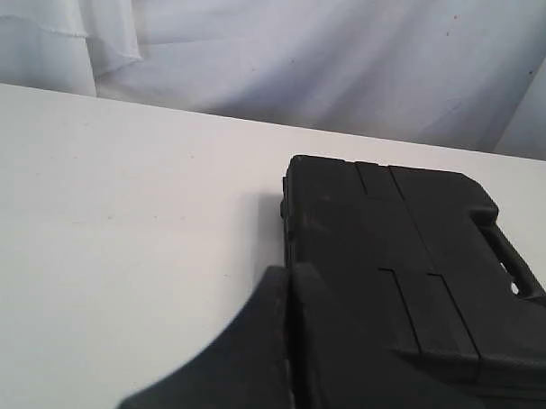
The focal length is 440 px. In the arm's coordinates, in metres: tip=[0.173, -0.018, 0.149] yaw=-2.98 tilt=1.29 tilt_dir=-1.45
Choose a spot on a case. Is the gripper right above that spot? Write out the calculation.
Case: pixel (423, 270)
Spot straight below the gripper: below the picture
Gap right in the picture: about 0.124 m
Gap up in the picture: about 0.163 m
Picture right, in the arm's axes = (cos(yaw), sin(yaw)) = (cos(-2.98), sin(-2.98)) = (-0.987, -0.161)
Picture up, in the arm's axes = (-sin(yaw), cos(yaw)) = (0.161, -0.987)
Move = gap right * picture right + gap up * picture up = 0.124 * (-0.987, -0.161) + 0.163 * (0.161, -0.987) = (-0.096, -0.181) m
Target = tip + move = (0.173, -0.018) + (-0.096, -0.181) = (0.077, -0.199) m
Distance to move = sqrt((-0.096)^2 + (-0.181)^2) = 0.205 m
Lined up (within 0.02 m)? 0.205 >= 0.02, so no
